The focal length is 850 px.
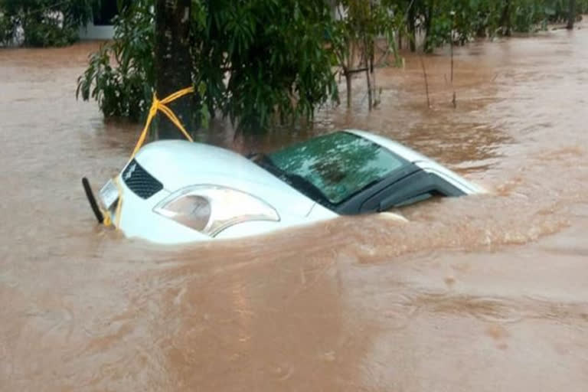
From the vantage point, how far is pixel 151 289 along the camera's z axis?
467 cm

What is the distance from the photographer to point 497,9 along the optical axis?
80.3ft

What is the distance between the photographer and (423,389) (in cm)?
353

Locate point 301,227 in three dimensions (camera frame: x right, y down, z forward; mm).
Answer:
(42, 183, 4902)

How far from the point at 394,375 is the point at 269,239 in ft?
4.58

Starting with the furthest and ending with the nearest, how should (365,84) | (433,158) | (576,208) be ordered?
1. (365,84)
2. (433,158)
3. (576,208)

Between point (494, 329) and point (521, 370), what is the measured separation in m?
0.45

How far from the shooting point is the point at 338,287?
4.66 meters

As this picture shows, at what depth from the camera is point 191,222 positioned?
4.73 metres

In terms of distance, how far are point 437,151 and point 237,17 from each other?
2447 mm

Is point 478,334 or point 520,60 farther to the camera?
point 520,60

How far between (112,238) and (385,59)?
8.66m

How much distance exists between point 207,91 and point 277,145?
0.99 meters

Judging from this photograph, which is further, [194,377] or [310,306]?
[310,306]

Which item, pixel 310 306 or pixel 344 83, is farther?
pixel 344 83

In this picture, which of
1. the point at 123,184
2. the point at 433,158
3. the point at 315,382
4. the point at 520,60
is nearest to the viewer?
the point at 315,382

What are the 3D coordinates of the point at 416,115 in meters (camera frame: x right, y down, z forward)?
(1.60, -1.05, 11.15)

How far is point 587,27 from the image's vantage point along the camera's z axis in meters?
31.7

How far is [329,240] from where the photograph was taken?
5.01 m

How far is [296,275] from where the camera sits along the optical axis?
4.84 metres

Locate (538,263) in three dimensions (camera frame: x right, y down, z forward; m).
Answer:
(1.46, 0.40, 5.09)

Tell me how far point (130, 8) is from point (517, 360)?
7.17 metres

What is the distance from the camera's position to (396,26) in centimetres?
1152
